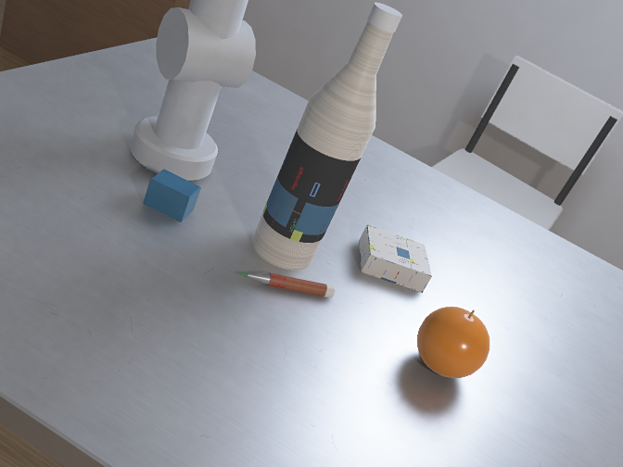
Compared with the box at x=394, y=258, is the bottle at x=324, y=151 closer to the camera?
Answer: Yes.
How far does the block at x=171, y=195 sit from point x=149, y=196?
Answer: Approximately 28 mm.
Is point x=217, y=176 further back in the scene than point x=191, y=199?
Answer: Yes.
